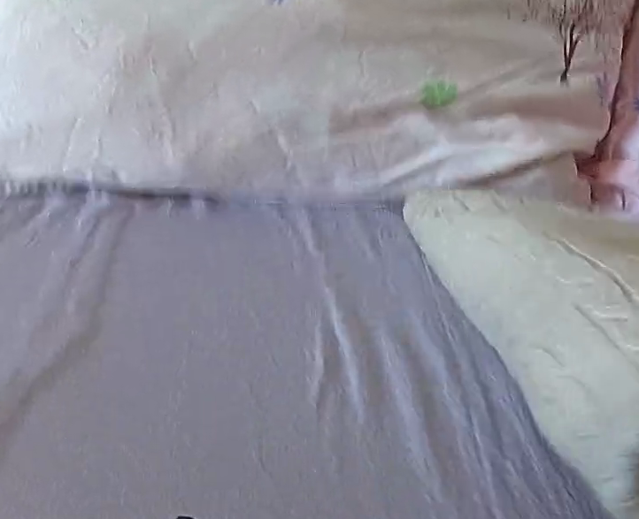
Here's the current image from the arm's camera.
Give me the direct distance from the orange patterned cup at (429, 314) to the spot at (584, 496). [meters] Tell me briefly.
I can't see the orange patterned cup here.

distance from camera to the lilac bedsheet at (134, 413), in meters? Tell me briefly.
The estimated depth of the lilac bedsheet at (134, 413) from the camera is 0.198 m.

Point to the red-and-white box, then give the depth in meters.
I don't see any red-and-white box in this image.

